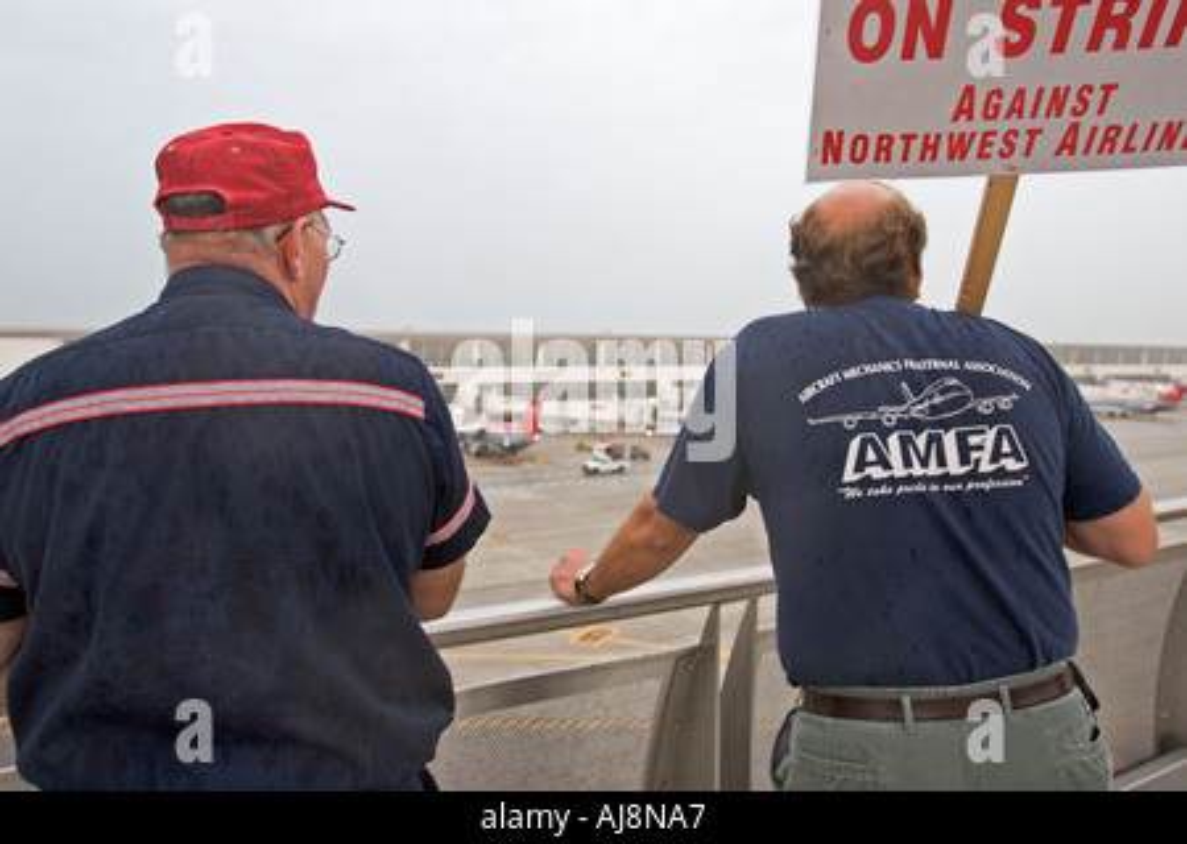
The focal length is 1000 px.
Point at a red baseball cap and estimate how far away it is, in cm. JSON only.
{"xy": [241, 178], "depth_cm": 117.1}
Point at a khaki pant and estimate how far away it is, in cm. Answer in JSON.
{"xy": [948, 747], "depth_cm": 122.3}
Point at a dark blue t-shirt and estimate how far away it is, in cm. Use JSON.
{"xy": [900, 489], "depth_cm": 123.6}
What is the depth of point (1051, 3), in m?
1.30
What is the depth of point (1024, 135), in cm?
138.1
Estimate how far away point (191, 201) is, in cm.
117.5
